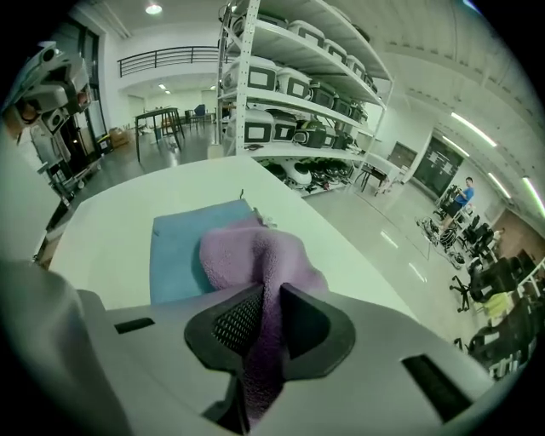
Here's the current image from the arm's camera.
The extra depth of pixel (x=274, y=165) over pixel (x=311, y=234) is 1.08 m.
As the crow flies, pixel (x=274, y=165) to the blue notebook near (x=174, y=255) is 1.31 m.
The range from the camera to the blue notebook near (x=174, y=255) is 0.13 m.
Depth-wise, pixel (x=364, y=204) exceeds pixel (x=175, y=190) by 1.60 m.
